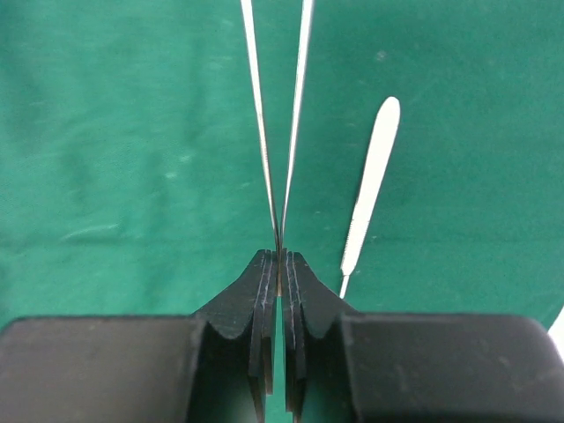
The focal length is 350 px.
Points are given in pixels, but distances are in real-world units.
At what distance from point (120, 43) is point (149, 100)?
0.081 ft

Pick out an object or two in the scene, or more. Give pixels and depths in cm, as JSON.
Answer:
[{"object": "flat steel handle", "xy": [370, 177], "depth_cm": 18.5}]

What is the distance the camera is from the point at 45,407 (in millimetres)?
28

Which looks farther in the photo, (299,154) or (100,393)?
(299,154)

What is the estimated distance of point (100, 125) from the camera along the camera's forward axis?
15.7cm

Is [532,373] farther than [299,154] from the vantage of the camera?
No

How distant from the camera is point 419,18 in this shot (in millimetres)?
154

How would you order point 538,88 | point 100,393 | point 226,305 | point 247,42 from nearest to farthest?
point 100,393 → point 226,305 → point 247,42 → point 538,88

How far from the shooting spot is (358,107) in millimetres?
168

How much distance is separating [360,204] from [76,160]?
145 mm

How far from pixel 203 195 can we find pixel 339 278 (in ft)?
0.315

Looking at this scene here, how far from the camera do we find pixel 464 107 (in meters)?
0.174

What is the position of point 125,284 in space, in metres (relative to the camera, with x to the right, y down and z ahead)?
(-0.087, 0.042, 0.195)

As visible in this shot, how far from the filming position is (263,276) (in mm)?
108

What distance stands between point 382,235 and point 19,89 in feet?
0.628

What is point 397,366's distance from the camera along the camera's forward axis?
0.098 feet

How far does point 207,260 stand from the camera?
19.4 cm

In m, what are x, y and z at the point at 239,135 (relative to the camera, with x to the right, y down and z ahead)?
(-0.020, -0.036, 0.167)
